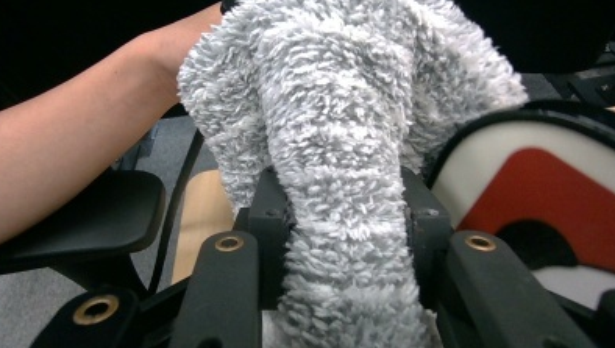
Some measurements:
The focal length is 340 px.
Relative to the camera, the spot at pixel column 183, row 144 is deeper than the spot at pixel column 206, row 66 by 1.335 m.
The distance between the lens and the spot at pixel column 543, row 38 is 1.063 m.
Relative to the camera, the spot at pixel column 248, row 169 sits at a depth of 0.119 m.
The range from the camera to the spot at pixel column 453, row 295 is 0.071 m.
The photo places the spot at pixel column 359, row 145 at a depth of 0.084 m.
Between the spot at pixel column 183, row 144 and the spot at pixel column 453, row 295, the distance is 1.482 m.
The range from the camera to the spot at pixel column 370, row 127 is 0.085 m.
